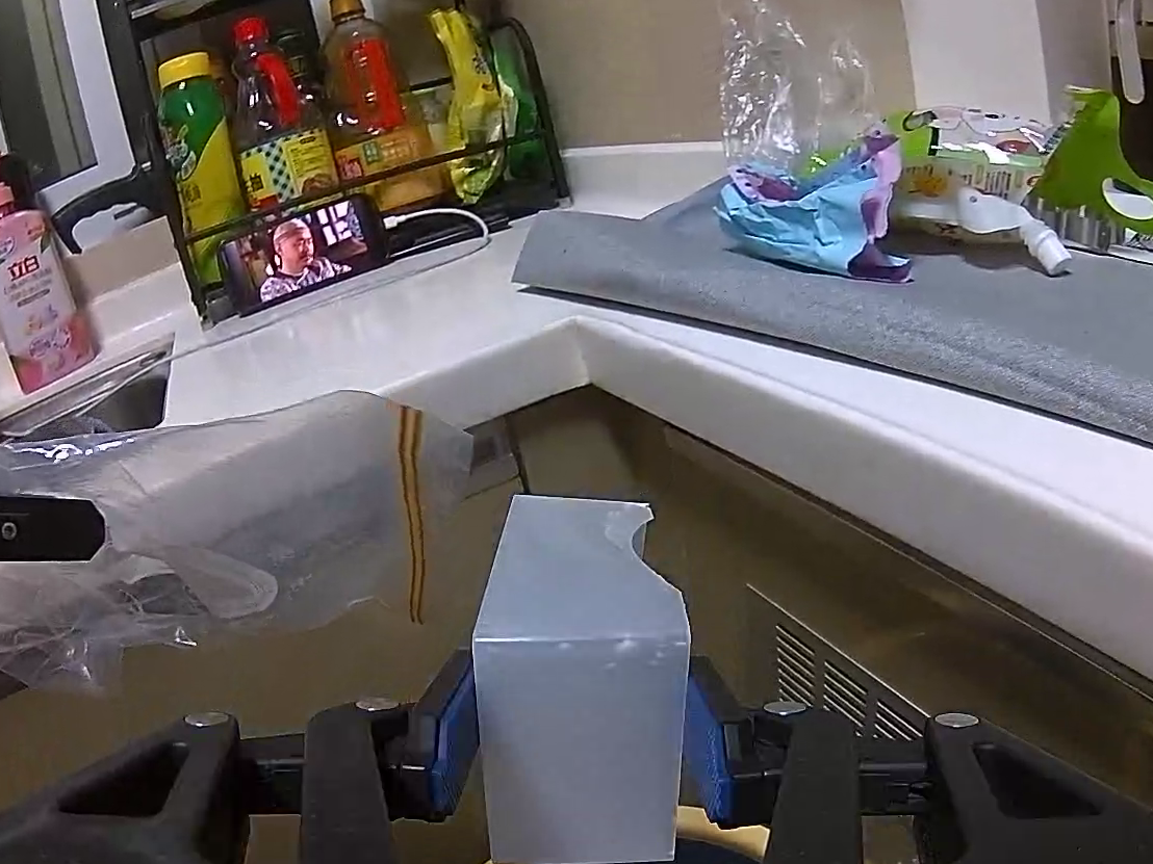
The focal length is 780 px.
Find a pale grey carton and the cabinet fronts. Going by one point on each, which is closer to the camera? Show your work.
Pale grey carton: pixel (581, 710), depth ≈ 11.9 cm
Cabinet fronts: pixel (799, 544), depth ≈ 35.0 cm
Comparison: 11.9 < 35.0
Closer to the camera: pale grey carton
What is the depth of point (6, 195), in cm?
63.5
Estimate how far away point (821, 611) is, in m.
0.354
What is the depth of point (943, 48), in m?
0.583
